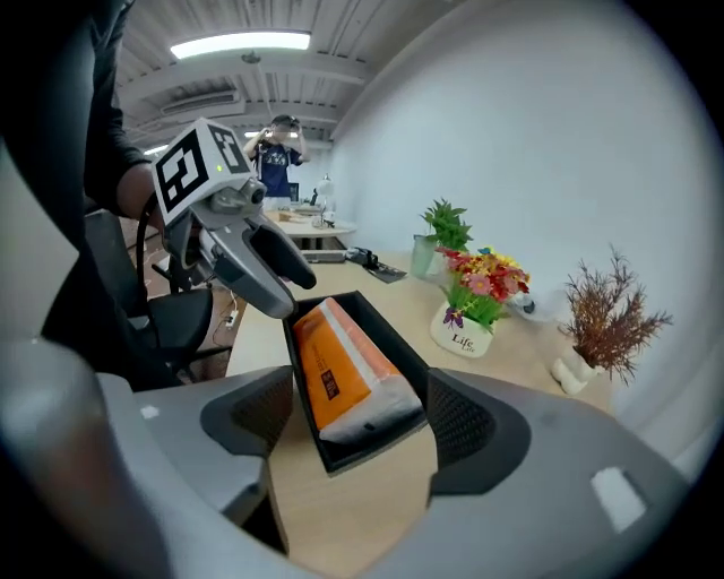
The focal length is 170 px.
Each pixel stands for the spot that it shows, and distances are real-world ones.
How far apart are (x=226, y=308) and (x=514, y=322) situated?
198.0cm

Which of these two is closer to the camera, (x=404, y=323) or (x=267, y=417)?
(x=267, y=417)

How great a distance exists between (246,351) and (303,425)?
0.520 ft

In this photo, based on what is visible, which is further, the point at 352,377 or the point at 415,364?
the point at 415,364

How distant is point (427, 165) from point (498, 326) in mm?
1255

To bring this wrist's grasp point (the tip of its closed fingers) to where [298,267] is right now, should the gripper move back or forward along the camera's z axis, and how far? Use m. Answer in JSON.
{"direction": "forward", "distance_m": 0.097}

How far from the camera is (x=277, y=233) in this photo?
192mm

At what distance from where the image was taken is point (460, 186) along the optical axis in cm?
87.3

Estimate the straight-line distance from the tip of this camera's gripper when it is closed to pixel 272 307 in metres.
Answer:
0.078

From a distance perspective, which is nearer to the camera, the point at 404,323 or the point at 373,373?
the point at 373,373

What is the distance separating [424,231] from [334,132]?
4257mm

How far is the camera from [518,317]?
43.4 centimetres

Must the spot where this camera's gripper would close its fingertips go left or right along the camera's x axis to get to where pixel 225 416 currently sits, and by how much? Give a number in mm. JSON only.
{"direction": "left", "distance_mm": 44}

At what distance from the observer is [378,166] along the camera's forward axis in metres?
1.765

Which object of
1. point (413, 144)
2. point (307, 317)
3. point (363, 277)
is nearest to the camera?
point (307, 317)

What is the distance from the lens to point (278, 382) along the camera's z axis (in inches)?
3.03

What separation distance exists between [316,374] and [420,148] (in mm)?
1618

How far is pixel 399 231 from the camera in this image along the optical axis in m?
1.560

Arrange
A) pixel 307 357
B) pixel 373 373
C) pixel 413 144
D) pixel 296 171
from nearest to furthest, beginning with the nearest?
pixel 373 373 → pixel 307 357 → pixel 413 144 → pixel 296 171

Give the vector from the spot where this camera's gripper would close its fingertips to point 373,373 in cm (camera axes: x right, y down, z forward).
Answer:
(1.6, 1.1, 0.8)

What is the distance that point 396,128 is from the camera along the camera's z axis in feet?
4.372

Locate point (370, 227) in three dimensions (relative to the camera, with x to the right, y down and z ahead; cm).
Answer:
(11.4, -74.2, 214.8)

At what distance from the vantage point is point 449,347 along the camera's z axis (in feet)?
0.974

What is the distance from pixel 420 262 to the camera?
59.0cm

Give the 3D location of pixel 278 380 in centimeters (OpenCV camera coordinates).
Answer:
(-4.4, 5.0, 7.8)

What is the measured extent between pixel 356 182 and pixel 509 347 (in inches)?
108.89

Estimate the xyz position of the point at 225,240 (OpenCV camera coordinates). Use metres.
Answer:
(-0.105, -0.035, 0.109)
